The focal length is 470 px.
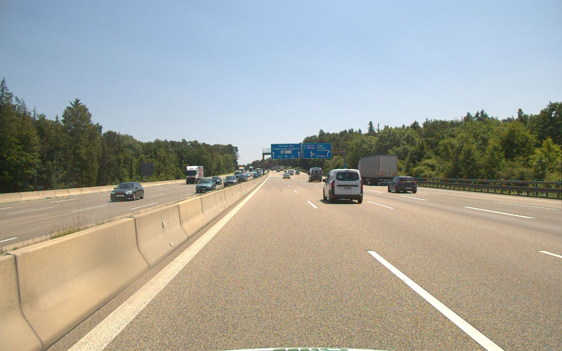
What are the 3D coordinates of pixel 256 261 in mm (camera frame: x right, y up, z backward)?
(-522, -1513, -8492)

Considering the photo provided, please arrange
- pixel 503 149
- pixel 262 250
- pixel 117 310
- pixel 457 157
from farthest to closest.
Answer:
pixel 457 157 → pixel 503 149 → pixel 262 250 → pixel 117 310

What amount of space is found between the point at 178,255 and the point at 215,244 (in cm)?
152

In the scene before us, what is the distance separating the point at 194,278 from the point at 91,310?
6.58ft

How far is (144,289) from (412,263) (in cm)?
458

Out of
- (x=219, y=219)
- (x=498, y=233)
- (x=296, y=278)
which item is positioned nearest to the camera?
(x=296, y=278)

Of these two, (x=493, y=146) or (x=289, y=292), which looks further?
(x=493, y=146)

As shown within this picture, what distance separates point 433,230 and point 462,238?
1.89m

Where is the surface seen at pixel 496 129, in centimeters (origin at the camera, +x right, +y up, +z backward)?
(2667, 517, -5978)

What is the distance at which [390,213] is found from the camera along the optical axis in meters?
19.0

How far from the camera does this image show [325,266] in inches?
317

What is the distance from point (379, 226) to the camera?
46.1 ft

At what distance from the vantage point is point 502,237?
11647 millimetres

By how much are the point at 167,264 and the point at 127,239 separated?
125 cm

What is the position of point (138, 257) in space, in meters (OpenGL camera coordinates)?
(-2.25, -1.25, -7.24)

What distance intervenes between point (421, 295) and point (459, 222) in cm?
983

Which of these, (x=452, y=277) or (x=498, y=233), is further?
(x=498, y=233)

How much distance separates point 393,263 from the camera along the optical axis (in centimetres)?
829

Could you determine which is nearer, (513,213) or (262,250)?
(262,250)

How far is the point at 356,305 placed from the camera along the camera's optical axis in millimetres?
5638

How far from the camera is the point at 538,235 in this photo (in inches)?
478

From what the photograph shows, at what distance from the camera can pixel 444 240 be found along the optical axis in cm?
1107

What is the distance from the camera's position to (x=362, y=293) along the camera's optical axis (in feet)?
20.4
